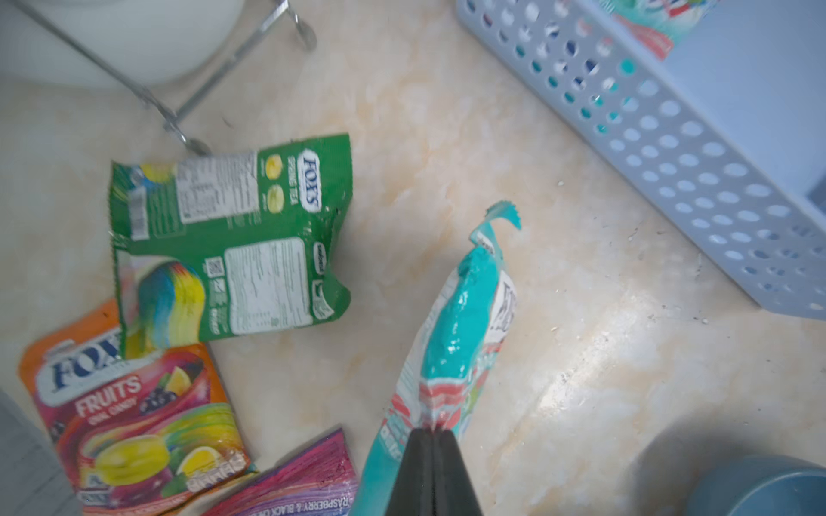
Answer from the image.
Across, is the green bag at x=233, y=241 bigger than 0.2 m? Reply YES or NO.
NO.
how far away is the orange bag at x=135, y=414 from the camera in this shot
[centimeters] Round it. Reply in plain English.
The depth of the orange bag at x=135, y=414 is 20 cm.
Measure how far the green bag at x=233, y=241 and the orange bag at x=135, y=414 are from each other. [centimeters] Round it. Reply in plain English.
Measured in 3D, the distance from the green bag at x=233, y=241 to the orange bag at x=135, y=414 is 13 cm.
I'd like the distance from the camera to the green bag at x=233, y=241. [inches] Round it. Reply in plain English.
Measured from the camera, the green bag at x=233, y=241 is 8 in away.
